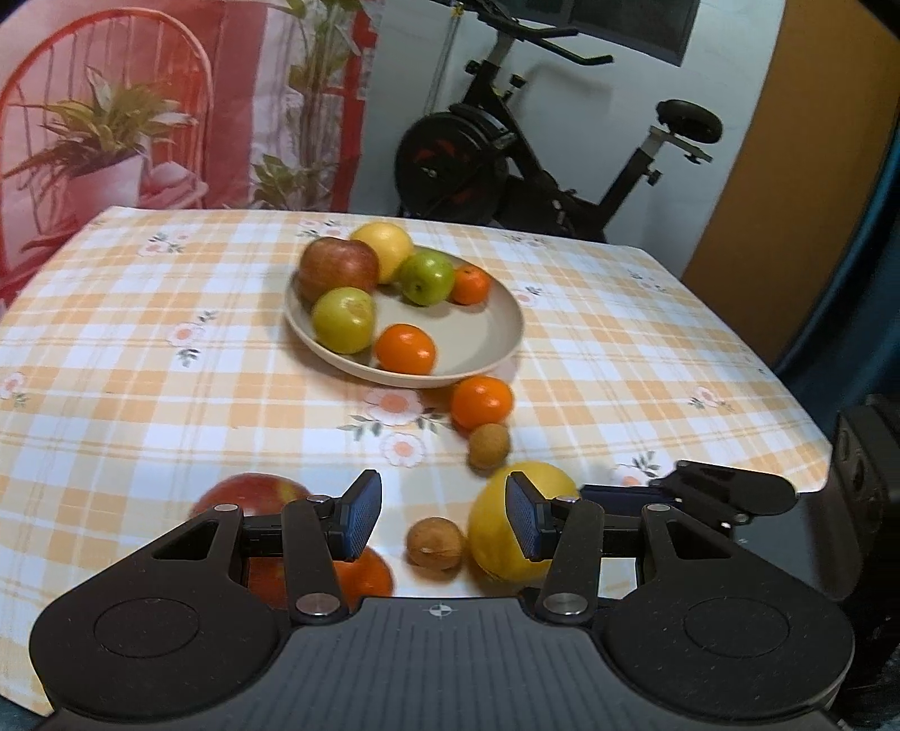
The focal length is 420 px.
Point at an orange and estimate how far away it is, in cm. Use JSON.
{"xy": [404, 348], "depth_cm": 27.6}
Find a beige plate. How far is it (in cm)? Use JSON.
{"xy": [473, 338], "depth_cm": 34.9}
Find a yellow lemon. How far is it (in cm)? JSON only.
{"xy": [386, 237], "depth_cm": 35.0}
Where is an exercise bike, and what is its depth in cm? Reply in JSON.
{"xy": [451, 163], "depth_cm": 133.0}
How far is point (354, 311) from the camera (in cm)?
27.9
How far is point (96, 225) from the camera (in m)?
0.396
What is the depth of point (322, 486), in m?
0.226
